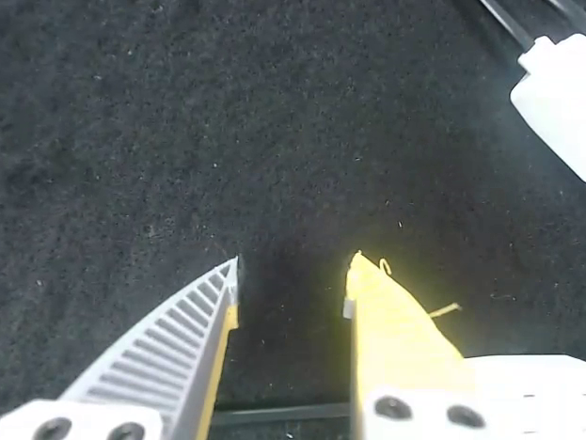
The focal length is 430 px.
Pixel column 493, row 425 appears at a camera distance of 7.4 cm.
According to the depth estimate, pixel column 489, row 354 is 16.0 cm from the camera.
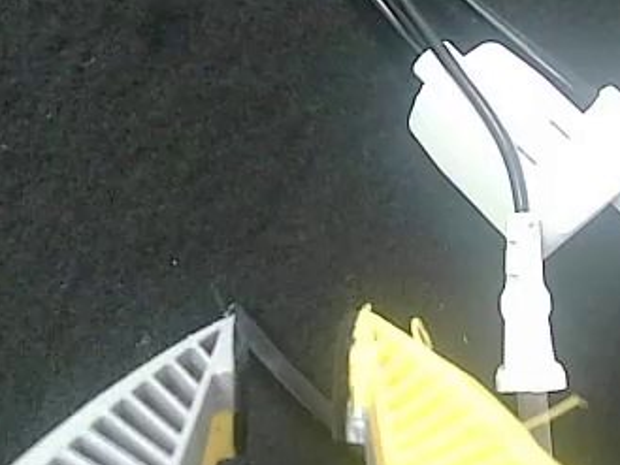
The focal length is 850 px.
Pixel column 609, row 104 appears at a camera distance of 20.6 cm.
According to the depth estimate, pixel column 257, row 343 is 18.5 cm from the camera.
